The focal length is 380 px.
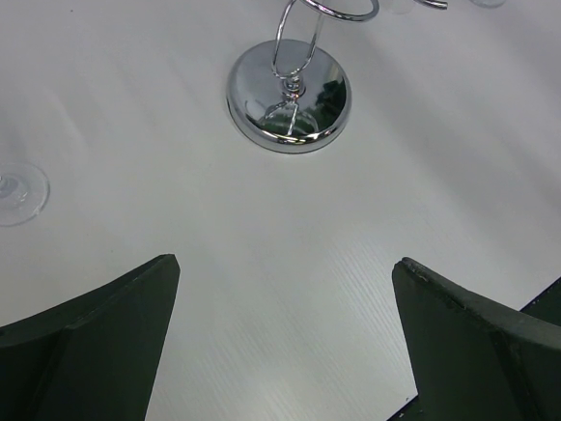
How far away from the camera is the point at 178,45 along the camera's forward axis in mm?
462

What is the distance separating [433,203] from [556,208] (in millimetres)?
158

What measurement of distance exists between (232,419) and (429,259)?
25.8 centimetres

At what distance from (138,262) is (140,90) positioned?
201 millimetres

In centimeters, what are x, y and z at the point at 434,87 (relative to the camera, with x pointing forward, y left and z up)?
(48.5, -19.8, 15.8)

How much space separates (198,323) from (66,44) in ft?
1.184

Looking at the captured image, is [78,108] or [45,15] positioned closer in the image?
[78,108]

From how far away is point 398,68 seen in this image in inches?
19.21

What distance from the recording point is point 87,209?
0.385 m

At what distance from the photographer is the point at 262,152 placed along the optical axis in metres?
0.428

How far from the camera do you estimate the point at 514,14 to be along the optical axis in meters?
0.543

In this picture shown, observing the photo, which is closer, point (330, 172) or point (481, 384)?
point (481, 384)

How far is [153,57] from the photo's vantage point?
453 mm

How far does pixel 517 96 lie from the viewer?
0.496 metres

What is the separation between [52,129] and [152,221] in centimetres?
15.4

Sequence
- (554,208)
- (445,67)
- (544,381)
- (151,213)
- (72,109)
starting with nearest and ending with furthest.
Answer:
1. (544,381)
2. (151,213)
3. (72,109)
4. (554,208)
5. (445,67)

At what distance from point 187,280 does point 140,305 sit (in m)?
0.268

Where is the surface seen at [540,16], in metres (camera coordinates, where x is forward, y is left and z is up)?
(0.547, -0.377, 0.281)

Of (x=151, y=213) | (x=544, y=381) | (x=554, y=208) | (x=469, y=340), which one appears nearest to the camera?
(x=544, y=381)

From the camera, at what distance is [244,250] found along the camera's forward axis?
15.35 inches

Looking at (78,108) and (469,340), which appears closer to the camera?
(469,340)

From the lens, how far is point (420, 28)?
514 millimetres

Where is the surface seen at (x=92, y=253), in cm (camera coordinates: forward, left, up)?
(37.2, 18.7, -4.3)
